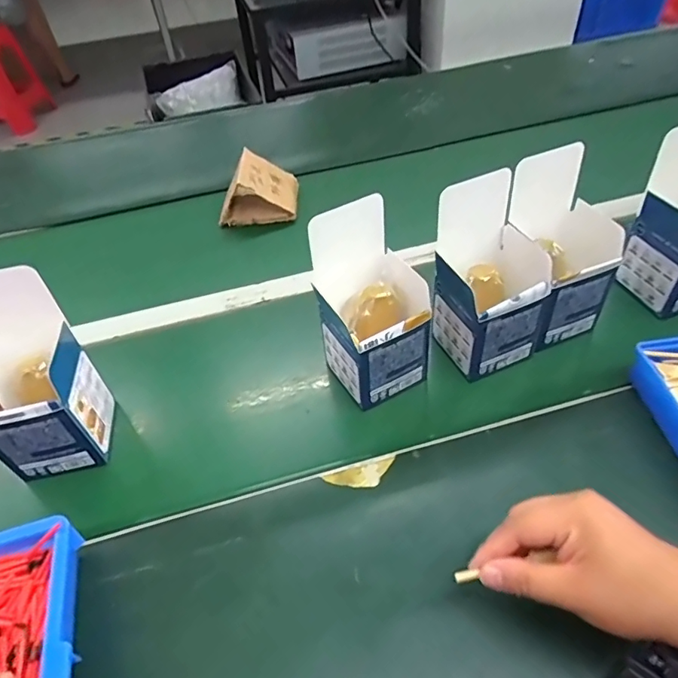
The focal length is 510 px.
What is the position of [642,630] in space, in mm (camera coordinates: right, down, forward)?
(183, 176, 305)

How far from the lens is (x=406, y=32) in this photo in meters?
1.96

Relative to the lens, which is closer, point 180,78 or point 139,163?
point 139,163

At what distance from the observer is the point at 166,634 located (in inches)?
15.39

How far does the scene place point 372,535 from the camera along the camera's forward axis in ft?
1.41

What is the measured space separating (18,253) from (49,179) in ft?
0.75

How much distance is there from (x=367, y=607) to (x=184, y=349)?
3.690 feet

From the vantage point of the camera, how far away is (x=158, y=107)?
2.37 metres

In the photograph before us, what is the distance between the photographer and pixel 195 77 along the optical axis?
7.619 ft

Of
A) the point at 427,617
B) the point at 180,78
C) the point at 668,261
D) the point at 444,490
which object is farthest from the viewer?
the point at 180,78

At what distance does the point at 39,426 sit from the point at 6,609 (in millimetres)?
143

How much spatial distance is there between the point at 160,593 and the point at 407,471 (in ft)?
0.75

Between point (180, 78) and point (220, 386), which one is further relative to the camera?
point (180, 78)

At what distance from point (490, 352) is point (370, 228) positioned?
171 millimetres

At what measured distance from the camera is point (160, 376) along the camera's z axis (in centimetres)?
143.5

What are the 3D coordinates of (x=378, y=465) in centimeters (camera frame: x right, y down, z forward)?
(3.7, 11.7, 46.8)

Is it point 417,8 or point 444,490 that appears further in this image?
point 417,8

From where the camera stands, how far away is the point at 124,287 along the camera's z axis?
836mm

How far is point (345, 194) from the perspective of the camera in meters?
0.91

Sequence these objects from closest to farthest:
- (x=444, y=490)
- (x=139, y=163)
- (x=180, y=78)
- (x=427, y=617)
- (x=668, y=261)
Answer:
1. (x=427, y=617)
2. (x=444, y=490)
3. (x=668, y=261)
4. (x=139, y=163)
5. (x=180, y=78)

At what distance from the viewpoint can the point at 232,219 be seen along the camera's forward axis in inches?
29.80

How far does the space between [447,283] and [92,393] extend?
362 millimetres

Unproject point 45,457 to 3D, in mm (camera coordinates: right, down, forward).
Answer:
(-275, 111, 475)
